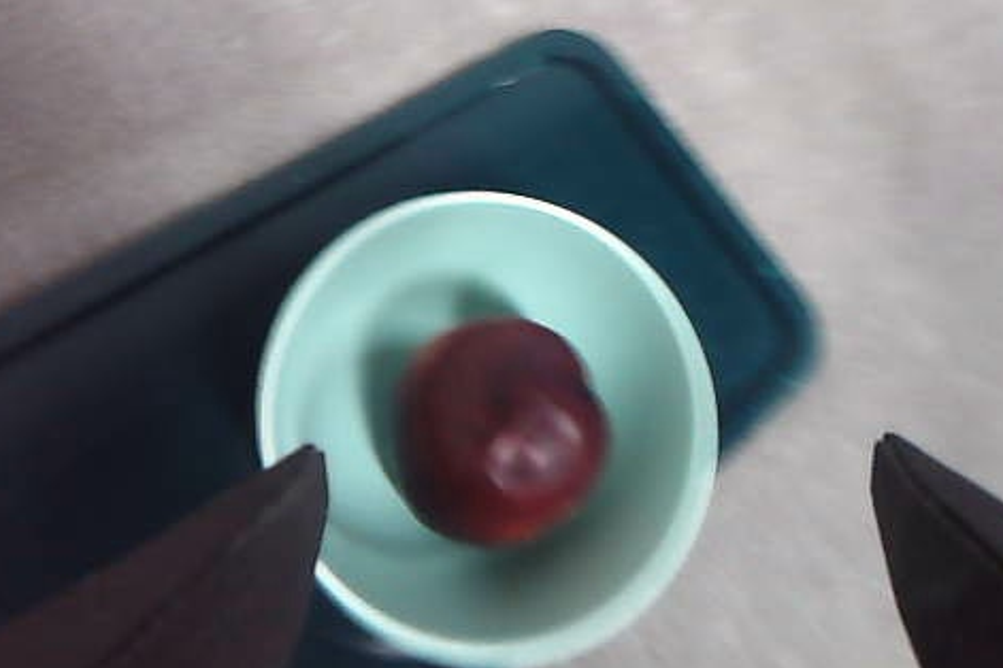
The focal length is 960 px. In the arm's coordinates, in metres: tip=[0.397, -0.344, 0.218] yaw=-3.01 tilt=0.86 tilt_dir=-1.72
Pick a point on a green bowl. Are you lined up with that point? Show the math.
Green bowl: at (642, 577)
Going straight down, the gripper lands at: (411, 609)
Offset right in the picture ≈ 0.054 m
Offset up in the picture ≈ 0.005 m
Picture right, in the arm's axes = (cos(yaw), sin(yaw)) = (cos(-3.01), sin(-3.01)) = (-0.991, -0.131)
Picture up, in the arm's axes = (-sin(yaw), cos(yaw)) = (0.131, -0.991)
Move = offset right × picture right + offset up × picture up = 0.054 × (-0.991, -0.131) + 0.005 × (0.131, -0.991) = (-0.053, -0.012) m
New position = tip + move = (0.397, -0.344) + (-0.053, -0.012) = (0.344, -0.356) m
Distance to move = √((-0.053)² + (-0.012)²) = 0.054 m
Lined up (within 0.02 m)? 0.054 ≥ 0.02, so no
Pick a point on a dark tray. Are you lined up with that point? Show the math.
Dark tray: at (35, 428)
Going straight down, the gripper lands at: (411, 609)
Offset right in the picture ≈ -0.106 m
Offset up in the picture ≈ 0.042 m
Picture right, in the arm's axes = (cos(yaw), sin(yaw)) = (cos(-3.01), sin(-3.01)) = (-0.991, -0.131)
Picture up, in the arm's axes = (-sin(yaw), cos(yaw)) = (0.131, -0.991)
Move = offset right × picture right + offset up × picture up = -0.106 × (-0.991, -0.131) + 0.042 × (0.131, -0.991) = (0.111, -0.028) m
New position = tip + move = (0.397, -0.344) + (0.111, -0.028) = (0.508, -0.372) m
Distance to move = √(0.111² + (-0.028)²) = 0.114 m
Lined up (within 0.02 m)? 0.114 ≥ 0.02, so no
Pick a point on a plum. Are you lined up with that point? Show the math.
Plum: at (505, 432)
Going straight down, the gripper lands at: (411, 609)
Offset right in the picture ≈ 0.013 m
Offset up in the picture ≈ 0.039 m
Picture right, in the arm's axes = (cos(yaw), sin(yaw)) = (cos(-3.01), sin(-3.01)) = (-0.991, -0.131)
Picture up, in the arm's axes = (-sin(yaw), cos(yaw)) = (0.131, -0.991)
Move = offset right × picture right + offset up × picture up = 0.013 × (-0.991, -0.131) + 0.039 × (0.131, -0.991) = (-0.008, -0.040) m
New position = tip + move = (0.397, -0.344) + (-0.008, -0.040) = (0.389, -0.384) m
Distance to move = √((-0.008)² + (-0.040)²) = 0.041 m
Lined up (within 0.02 m)? 0.041 ≥ 0.02, so no
